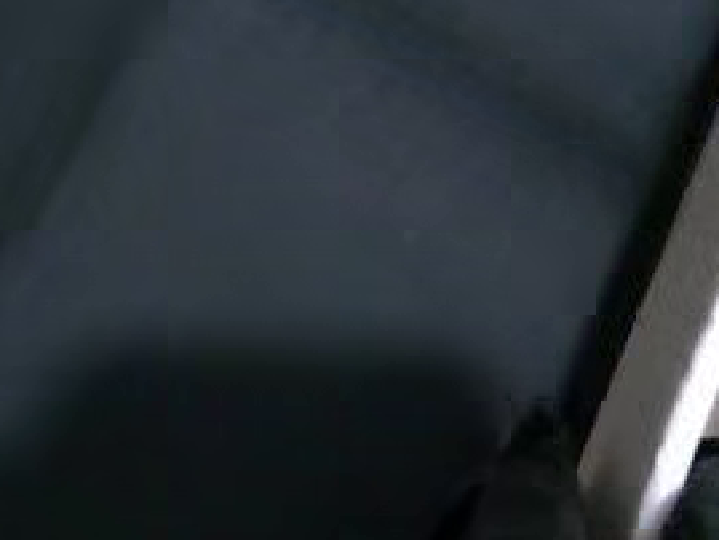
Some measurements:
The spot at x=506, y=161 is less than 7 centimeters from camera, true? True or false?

False.

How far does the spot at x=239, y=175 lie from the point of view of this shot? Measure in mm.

About 130 millimeters.

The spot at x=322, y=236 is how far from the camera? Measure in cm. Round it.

About 13 centimeters.

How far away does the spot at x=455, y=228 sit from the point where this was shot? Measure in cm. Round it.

About 13 centimeters.

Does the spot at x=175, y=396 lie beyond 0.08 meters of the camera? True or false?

True.

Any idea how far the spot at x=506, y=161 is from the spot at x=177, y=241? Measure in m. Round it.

About 0.04 meters.

